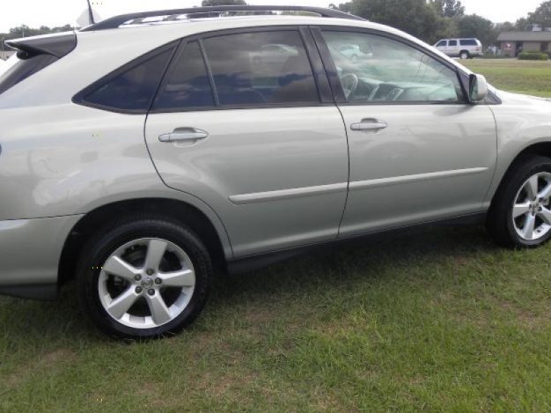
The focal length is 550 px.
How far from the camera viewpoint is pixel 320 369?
270cm

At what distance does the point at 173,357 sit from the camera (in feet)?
9.28

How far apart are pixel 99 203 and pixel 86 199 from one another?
63 millimetres

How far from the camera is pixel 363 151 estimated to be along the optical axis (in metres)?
3.27

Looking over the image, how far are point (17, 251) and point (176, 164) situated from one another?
2.86 feet

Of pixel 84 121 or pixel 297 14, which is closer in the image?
pixel 84 121

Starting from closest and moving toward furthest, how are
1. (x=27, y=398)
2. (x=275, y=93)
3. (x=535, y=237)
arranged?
(x=27, y=398), (x=275, y=93), (x=535, y=237)

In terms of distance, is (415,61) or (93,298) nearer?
(93,298)

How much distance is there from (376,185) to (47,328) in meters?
2.10

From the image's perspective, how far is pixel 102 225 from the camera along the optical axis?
2839mm

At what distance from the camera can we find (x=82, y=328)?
3.14 meters

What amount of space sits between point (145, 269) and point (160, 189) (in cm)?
43

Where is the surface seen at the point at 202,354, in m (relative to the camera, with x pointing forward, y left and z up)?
(2.87, 0.38, -0.77)

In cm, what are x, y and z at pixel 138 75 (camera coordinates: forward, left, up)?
(285, 70, 67)

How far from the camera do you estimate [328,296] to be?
11.3 feet

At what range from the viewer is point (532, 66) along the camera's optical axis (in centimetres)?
3390

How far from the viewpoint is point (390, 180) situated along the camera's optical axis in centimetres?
340

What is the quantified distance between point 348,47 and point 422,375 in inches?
79.4

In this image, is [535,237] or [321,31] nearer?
[321,31]

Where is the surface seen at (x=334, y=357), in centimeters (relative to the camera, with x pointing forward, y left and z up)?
(278, -30, -76)

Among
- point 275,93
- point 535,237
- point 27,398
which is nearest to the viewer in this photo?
point 27,398

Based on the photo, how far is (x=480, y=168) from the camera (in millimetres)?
3722

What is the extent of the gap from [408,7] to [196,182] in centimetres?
4902
